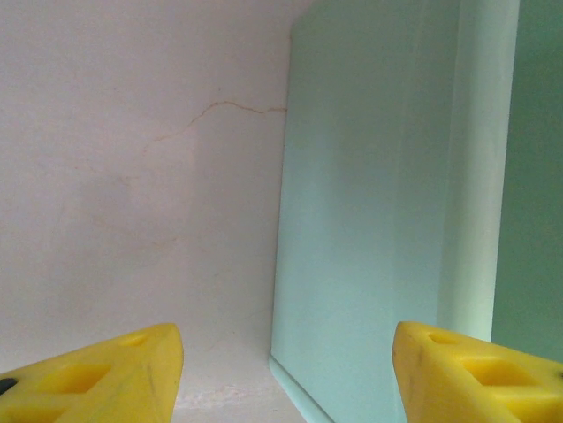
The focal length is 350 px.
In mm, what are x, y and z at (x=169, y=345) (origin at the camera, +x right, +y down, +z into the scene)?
(-28, 33, 85)

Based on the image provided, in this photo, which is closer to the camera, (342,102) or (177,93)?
(342,102)

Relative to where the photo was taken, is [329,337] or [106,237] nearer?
[329,337]

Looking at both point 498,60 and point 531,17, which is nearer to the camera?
point 498,60

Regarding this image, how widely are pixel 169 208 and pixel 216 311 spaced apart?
8.7 centimetres

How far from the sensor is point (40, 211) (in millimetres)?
212

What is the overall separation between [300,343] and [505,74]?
0.193 metres

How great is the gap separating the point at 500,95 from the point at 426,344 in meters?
0.086

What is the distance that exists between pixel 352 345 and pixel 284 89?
0.657 feet

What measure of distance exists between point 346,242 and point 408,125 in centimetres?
7.1

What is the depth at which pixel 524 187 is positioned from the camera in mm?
325

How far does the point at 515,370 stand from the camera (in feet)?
0.220

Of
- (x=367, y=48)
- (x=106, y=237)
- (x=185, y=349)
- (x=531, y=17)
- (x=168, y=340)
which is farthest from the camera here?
(x=531, y=17)

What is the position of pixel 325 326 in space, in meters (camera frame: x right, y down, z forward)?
(0.026, 0.069, 0.207)

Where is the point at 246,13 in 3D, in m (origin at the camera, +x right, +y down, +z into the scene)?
(-0.027, -0.152, 0.265)

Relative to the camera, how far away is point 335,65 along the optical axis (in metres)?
0.205

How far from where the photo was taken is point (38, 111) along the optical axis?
0.210 meters

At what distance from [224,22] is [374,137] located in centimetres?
16.3

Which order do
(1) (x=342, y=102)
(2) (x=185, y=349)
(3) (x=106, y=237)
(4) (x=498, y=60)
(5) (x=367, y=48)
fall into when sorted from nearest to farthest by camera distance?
1. (4) (x=498, y=60)
2. (5) (x=367, y=48)
3. (1) (x=342, y=102)
4. (3) (x=106, y=237)
5. (2) (x=185, y=349)

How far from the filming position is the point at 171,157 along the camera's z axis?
0.246 m

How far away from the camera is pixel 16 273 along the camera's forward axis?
20.8 cm

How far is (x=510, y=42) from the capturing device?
112 millimetres

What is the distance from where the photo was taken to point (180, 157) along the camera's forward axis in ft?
0.817
